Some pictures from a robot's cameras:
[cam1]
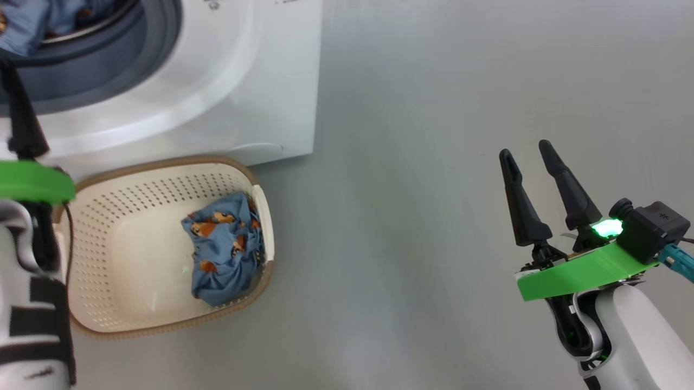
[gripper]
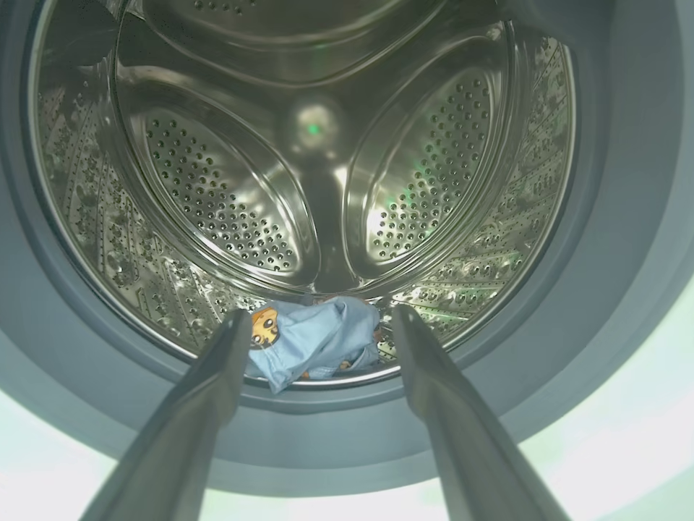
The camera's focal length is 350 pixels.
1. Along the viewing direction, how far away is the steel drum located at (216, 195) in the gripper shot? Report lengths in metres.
0.494 metres
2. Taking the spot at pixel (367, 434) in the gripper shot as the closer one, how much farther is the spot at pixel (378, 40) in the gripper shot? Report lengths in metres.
0.180 metres
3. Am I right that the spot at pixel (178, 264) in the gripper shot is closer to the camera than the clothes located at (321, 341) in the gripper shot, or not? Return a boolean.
false
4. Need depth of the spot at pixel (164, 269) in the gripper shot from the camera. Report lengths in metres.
0.436 metres
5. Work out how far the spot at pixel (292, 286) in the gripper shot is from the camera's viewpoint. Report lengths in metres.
0.556 metres
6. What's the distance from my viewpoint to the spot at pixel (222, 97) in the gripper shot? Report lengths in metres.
0.432 metres
